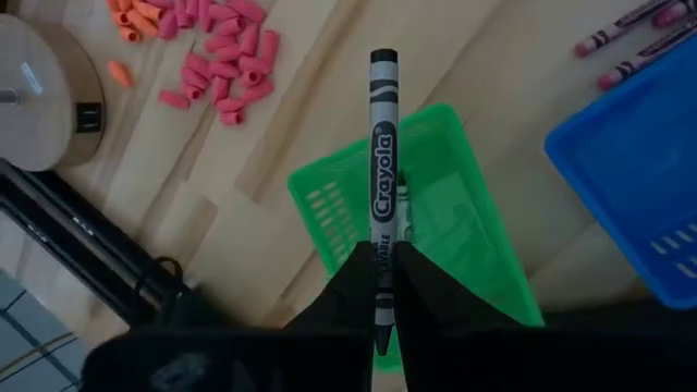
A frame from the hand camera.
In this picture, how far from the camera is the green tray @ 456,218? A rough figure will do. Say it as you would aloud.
Twenty-six centimetres

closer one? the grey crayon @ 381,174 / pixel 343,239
The grey crayon @ 381,174

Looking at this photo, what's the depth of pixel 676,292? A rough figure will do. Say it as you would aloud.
Eighteen centimetres

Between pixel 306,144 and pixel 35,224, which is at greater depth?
Pixel 35,224

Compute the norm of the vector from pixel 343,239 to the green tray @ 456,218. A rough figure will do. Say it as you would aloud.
Eight centimetres

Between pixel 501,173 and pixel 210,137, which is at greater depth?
Pixel 210,137

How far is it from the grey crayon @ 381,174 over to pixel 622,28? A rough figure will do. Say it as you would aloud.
Twenty centimetres

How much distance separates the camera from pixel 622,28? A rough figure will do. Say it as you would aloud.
Twenty centimetres

